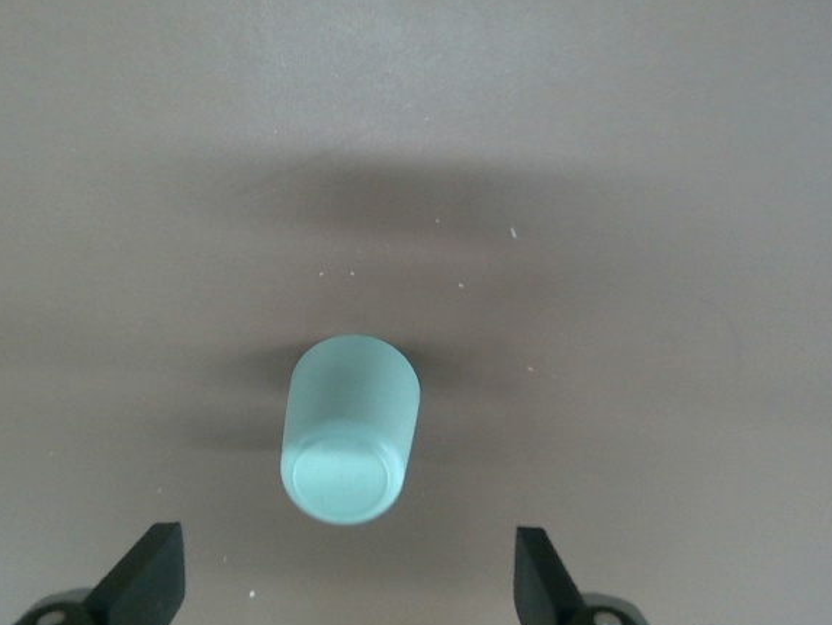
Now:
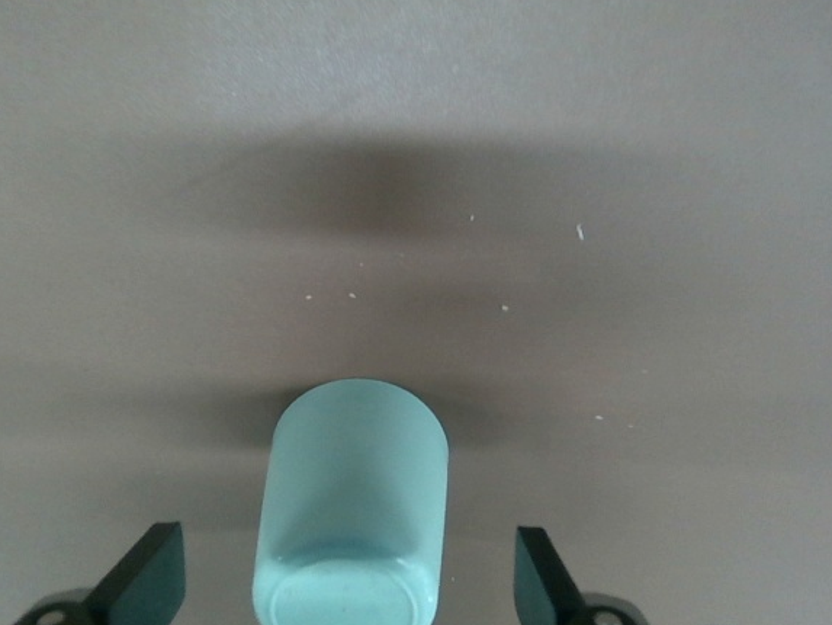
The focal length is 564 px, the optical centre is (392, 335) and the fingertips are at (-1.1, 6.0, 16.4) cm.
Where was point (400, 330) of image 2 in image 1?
[387, 300]
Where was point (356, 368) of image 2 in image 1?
[354, 327]
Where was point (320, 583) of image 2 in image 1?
[326, 455]
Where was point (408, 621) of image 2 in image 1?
[384, 485]
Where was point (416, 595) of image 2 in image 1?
[390, 469]
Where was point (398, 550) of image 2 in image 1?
[380, 436]
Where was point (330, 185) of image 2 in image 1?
[340, 195]
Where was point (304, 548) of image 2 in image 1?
[316, 435]
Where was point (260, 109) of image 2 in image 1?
[293, 142]
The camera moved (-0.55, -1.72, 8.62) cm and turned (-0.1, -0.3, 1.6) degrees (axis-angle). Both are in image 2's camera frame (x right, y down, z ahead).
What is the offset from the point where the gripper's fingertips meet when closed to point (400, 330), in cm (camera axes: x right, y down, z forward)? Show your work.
Match in image 1: (387, 300)
Lens distortion: small
Corrected for the turn = (387, 300) rotated by (0.1, 0.3, -1.6) degrees = (389, 299)
Parallax in y = 299 - 330 = -31 px
Pixels from centre = 299 - 335 = -36 px
Depth = (focal length · move down - pixels from centre · move ahead) / parallax = (564 · (-1.72) - (-36) · 8.62) / (-31) = (-970.08 - (-310.32)) / (-31) = -659.76 / (-31) = 21.3 cm
Right of the camera = (x - centre x) · depth / focal length = (400 - 392) · 21.3 / 564 = 0.3 cm
Down from the camera = (y - centre y) · depth / focal length = (330 - 335) · 21.3 / 564 = -0.2 cm
From the fingertips = (right, down, depth) - fingertips = (0.3, -0.2, 21.3) - (-1.1, 6.0, 16.4) = (1.4, -6.2, 4.9) cm
Between the fingers? no
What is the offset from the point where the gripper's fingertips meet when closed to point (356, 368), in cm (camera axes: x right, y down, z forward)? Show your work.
Match in image 1: (354, 327)
Lens distortion: small
Corrected for the turn = (354, 327) rotated by (0.1, 0.3, -1.6) degrees = (357, 327)
Parallax in y = 327 - 368 = -41 px
Pixels from centre = 327 - 335 = -8 px
Depth = (focal length · move down - pixels from centre · move ahead) / parallax = (564 · (-1.72) - (-8) · 8.62) / (-41) = (-970.08 - (-68.96)) / (-41) = -901.12 / (-41) = 22.0 cm
Right of the camera = (x - centre x) · depth / focal length = (356 - 392) · 22.0 / 564 = -1.4 cm
Down from the camera = (y - centre y) · depth / focal length = (368 - 335) · 22.0 / 564 = 1.3 cm
From the fingertips = (right, down, depth) - fingertips = (-1.4, 1.3, 22.0) - (-1.1, 6.0, 16.4) = (-0.3, -4.7, 5.6) cm
Between the fingers? no
